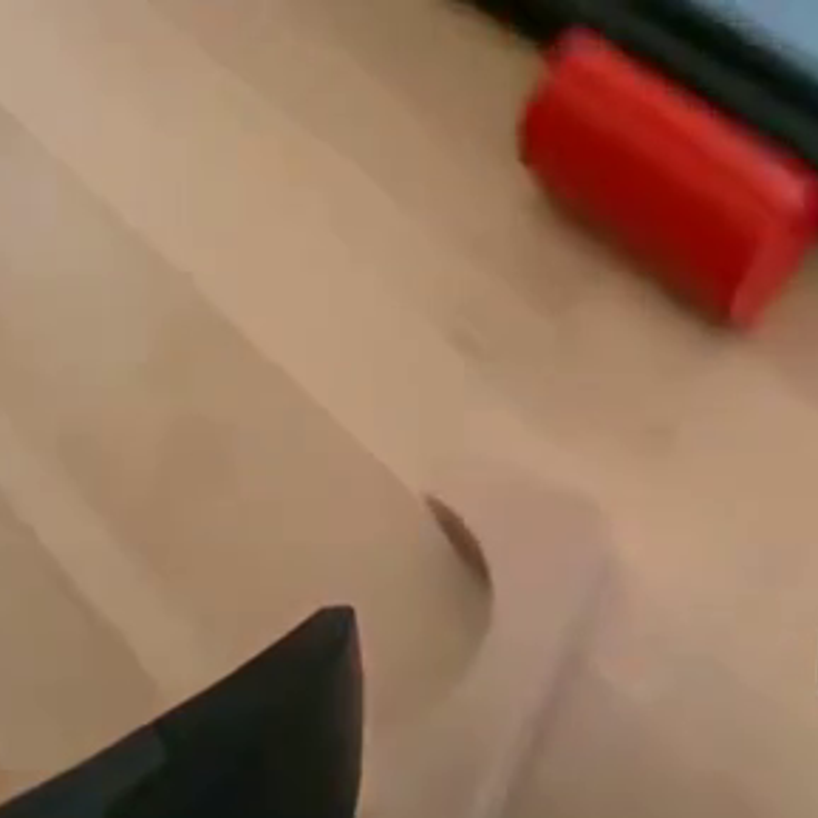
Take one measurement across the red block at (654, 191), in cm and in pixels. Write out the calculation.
Real size ≈ 3.3 cm
Endpoints: (619, 249), (709, 105)
Apparent size = sqrt((709 - 619)^2 + (249 - 105)^2) = 170 px
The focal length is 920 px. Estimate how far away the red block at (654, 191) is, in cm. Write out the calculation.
Depth = focal length * real size / apparent size = 920 * 3.3 / 170 = 17.9 cm
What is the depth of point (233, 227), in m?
0.216
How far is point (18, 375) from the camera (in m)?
0.208
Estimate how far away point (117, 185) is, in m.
0.225
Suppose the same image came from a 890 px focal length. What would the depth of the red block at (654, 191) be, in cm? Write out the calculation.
Depth = focal length * real size / apparent size = 890 * 3.3 / 170 = 17.3 cm
